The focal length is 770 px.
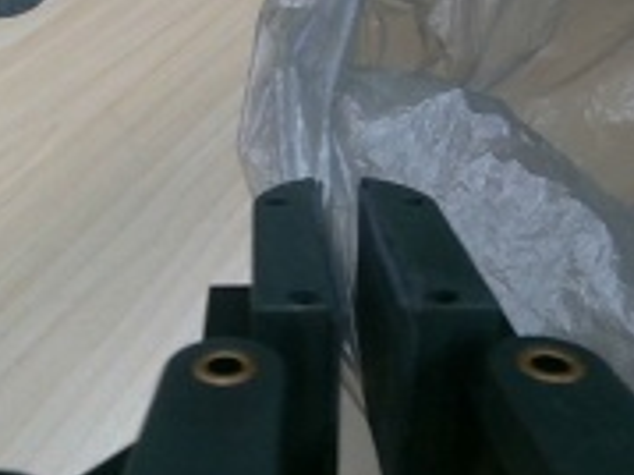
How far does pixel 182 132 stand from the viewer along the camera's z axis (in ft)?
1.107

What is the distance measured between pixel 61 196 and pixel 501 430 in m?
0.272

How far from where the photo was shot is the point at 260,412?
64mm

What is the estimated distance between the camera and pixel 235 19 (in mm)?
383

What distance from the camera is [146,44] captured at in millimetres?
366

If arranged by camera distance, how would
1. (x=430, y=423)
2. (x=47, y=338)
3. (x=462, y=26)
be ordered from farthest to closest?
1. (x=47, y=338)
2. (x=462, y=26)
3. (x=430, y=423)

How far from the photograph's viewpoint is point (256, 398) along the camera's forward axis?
0.066m

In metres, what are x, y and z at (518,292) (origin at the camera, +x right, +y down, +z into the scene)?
(0.034, 0.009, 0.131)

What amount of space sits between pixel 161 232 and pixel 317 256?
22.7cm

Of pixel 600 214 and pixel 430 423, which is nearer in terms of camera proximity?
pixel 430 423

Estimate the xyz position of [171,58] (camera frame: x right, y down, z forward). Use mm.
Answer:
(-70, -86, 363)

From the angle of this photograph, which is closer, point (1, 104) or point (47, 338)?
point (47, 338)

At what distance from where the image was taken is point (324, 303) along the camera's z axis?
7.9cm

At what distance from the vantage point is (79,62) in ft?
1.158

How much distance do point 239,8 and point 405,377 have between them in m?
0.340

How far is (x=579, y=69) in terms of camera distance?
0.173 metres

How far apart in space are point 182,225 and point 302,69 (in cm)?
17.8

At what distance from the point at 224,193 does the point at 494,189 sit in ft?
0.648

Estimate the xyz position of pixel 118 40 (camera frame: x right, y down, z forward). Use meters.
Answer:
(-0.096, -0.096, 0.364)

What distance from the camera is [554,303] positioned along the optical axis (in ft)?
0.427

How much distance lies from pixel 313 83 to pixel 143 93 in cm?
22.7

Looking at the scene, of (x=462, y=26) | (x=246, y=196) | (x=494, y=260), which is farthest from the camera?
(x=246, y=196)

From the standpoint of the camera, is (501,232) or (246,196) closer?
(501,232)
